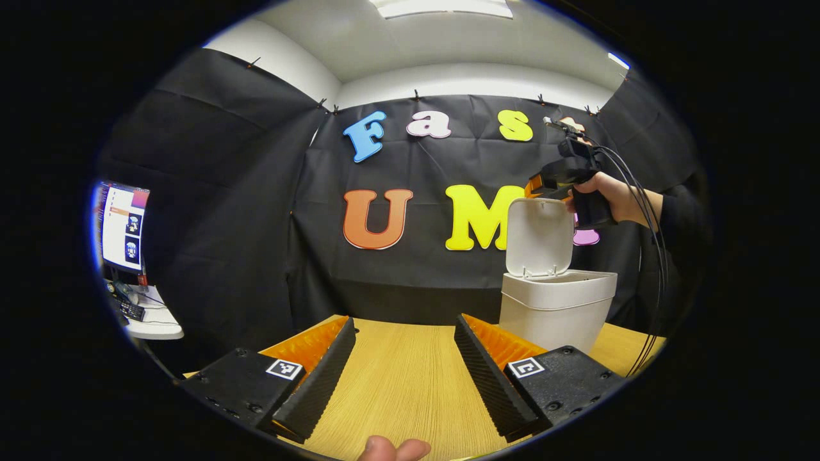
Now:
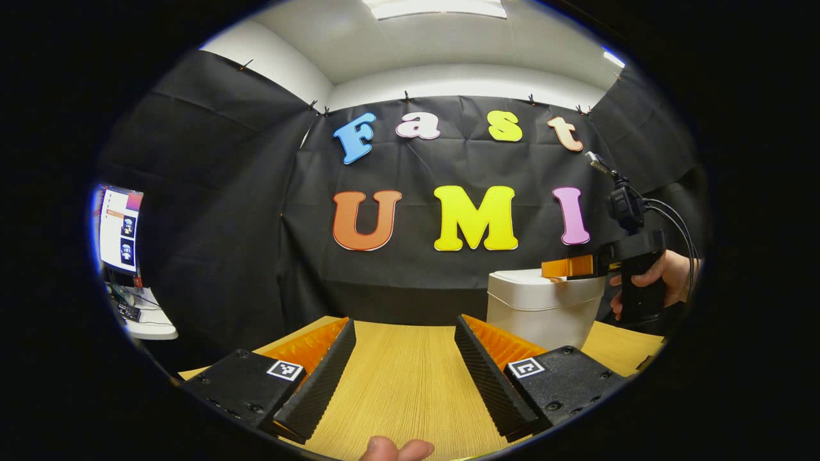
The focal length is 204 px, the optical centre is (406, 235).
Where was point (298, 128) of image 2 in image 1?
[308, 126]
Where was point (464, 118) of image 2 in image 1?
[475, 117]
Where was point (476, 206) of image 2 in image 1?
[488, 205]
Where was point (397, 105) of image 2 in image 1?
[407, 104]
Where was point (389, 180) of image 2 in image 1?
[400, 178]
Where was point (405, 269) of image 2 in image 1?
[416, 268]
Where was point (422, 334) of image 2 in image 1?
[432, 333]
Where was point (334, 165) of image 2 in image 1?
[344, 163]
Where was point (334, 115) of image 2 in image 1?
[343, 113]
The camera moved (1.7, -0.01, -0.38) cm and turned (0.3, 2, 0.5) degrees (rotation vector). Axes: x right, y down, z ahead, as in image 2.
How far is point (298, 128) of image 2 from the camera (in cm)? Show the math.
Same point in image 1: (308, 126)
Lens distortion: too large to triangulate
Estimated depth ≈ 88.6 cm
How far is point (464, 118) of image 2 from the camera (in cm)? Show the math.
Same point in image 1: (475, 117)
Lens distortion: too large to triangulate
Estimated depth ≈ 87.3 cm
